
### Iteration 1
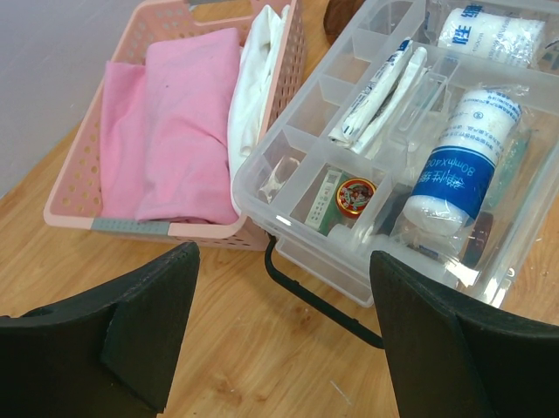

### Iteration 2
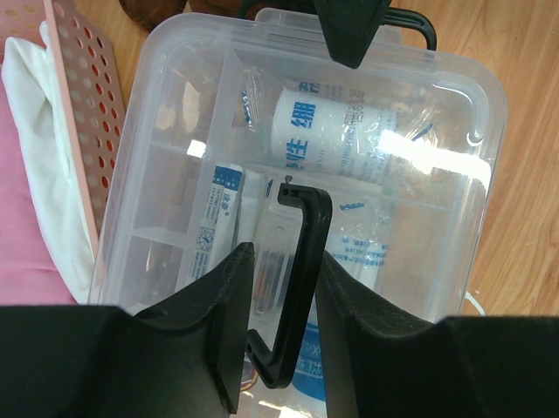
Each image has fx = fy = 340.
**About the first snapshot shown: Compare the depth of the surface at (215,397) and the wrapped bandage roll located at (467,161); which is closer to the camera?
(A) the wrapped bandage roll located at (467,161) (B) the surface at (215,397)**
A

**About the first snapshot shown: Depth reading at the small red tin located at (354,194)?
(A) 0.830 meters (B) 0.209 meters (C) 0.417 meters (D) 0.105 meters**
B

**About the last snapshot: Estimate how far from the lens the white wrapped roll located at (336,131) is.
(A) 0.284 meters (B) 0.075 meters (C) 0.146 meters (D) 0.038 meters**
C

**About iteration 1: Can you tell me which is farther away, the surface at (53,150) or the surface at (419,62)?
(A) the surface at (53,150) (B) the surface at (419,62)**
A

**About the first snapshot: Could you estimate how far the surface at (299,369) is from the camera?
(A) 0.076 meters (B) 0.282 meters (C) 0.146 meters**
B

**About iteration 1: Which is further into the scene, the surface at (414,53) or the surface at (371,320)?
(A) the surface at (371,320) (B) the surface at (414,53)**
A

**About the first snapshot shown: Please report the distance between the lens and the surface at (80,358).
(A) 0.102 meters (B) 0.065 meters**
B

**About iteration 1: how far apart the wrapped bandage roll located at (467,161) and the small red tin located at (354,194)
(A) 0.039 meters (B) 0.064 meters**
B

